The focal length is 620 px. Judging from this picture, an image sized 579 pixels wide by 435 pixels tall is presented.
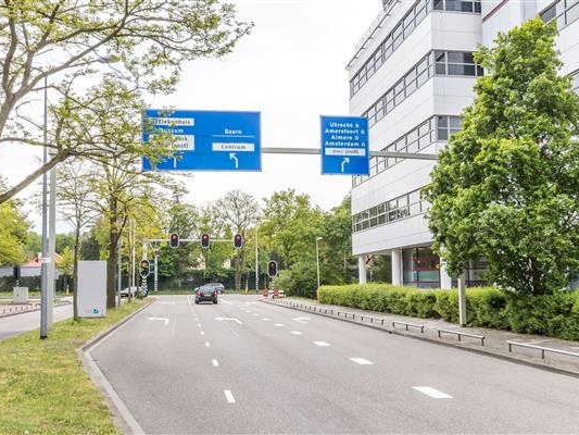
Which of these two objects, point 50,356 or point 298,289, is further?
point 298,289

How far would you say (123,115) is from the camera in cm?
1451

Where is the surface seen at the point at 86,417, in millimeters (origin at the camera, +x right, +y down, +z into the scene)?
(-2529, 2482, 7649)

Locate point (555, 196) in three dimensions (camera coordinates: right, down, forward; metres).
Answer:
(7.42, -0.59, 17.19)

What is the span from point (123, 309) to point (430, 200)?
21.2m

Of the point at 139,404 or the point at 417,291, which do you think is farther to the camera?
the point at 417,291

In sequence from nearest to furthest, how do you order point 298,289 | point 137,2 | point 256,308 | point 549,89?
point 137,2, point 549,89, point 256,308, point 298,289

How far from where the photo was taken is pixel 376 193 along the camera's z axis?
42746 mm

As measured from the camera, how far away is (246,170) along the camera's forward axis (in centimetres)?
2124

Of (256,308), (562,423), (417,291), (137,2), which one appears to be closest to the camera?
(562,423)

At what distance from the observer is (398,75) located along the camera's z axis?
128ft

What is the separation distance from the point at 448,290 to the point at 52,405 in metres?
18.9

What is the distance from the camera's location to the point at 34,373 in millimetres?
11300

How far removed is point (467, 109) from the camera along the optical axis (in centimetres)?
2089

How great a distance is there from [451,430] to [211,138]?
51.2 ft

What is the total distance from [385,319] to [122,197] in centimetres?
1324

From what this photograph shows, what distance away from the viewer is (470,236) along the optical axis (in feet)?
60.2

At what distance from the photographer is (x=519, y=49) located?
19.3m

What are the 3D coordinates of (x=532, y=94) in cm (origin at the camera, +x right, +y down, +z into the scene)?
(726, -368, 1839)

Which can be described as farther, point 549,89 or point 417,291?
point 417,291

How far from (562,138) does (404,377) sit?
10.0 m

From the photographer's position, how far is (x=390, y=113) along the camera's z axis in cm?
4025

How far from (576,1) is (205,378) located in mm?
22709
